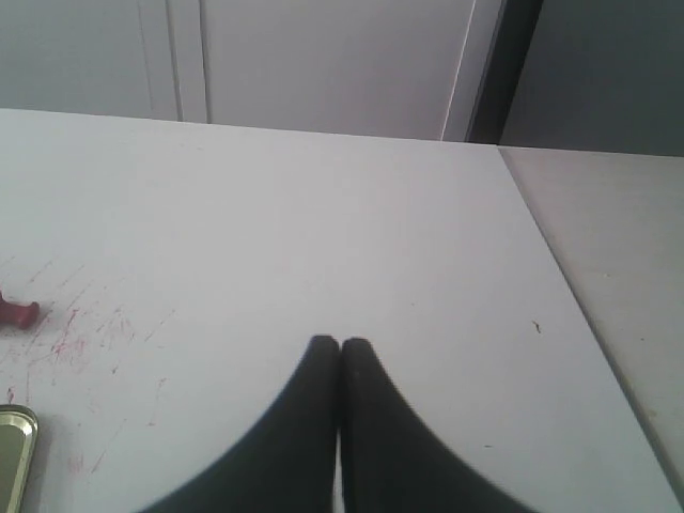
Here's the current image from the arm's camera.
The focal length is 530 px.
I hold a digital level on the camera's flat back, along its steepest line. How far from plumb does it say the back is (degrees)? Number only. 41
